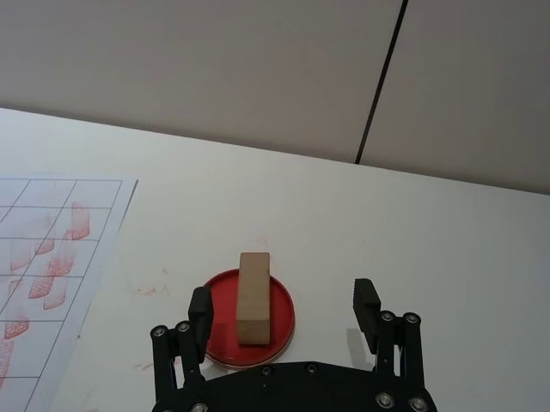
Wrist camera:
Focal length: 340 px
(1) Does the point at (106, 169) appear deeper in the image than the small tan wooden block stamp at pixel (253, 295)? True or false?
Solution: true
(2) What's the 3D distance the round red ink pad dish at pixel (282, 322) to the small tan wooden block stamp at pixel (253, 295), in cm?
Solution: 3 cm
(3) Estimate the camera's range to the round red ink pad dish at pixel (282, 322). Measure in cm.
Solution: 20 cm
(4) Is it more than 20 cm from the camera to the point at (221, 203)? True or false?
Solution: true
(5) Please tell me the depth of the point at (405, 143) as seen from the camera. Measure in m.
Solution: 0.32 m
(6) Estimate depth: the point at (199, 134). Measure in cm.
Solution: 36 cm
